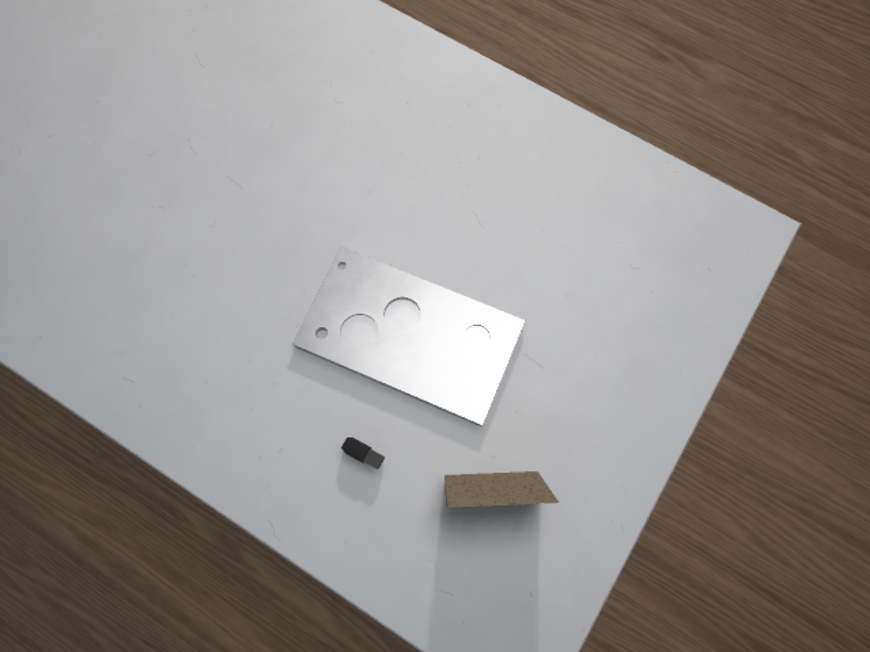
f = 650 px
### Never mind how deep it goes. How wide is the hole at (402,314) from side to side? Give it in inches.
1.5 inches

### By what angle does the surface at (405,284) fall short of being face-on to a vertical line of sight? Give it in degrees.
0 deg

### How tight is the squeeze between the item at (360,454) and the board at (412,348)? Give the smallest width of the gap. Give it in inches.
2.4 inches

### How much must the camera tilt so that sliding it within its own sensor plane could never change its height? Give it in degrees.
15 deg

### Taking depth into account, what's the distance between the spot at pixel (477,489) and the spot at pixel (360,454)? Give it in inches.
4.7 inches

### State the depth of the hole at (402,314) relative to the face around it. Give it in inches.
0.3 inches

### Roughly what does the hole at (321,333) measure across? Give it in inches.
0.5 inches

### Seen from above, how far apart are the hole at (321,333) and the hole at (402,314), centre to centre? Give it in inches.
3.3 inches

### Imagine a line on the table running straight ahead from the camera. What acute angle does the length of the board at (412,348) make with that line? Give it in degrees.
67 deg

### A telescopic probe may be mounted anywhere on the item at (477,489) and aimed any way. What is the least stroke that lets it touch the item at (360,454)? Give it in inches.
2.4 inches

